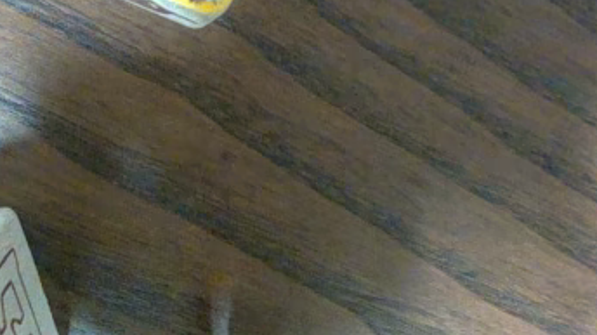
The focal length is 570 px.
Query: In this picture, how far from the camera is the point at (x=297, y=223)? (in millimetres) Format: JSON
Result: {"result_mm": 94}
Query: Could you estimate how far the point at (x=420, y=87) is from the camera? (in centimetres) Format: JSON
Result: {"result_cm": 9.4}
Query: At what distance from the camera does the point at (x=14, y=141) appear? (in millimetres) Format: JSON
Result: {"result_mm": 80}
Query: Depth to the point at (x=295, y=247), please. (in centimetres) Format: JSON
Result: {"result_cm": 9.4}
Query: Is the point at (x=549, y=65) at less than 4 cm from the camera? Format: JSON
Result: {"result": false}
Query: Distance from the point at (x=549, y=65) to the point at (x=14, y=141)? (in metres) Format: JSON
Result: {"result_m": 0.085}
